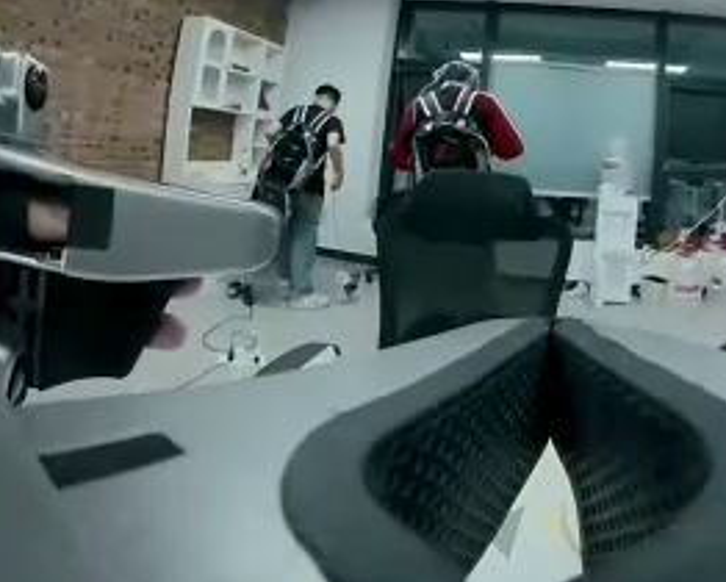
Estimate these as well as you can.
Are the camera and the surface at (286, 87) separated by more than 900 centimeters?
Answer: No.
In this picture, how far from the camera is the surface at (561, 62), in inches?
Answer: Somewhere near 116.8 inches.
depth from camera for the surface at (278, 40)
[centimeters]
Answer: It's about 387.2 centimeters away.
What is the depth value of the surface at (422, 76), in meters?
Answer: I'd say 3.603 meters.
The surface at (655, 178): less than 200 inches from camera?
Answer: Yes.
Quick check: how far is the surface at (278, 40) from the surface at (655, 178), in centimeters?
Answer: Somewhere around 383.7 centimeters.
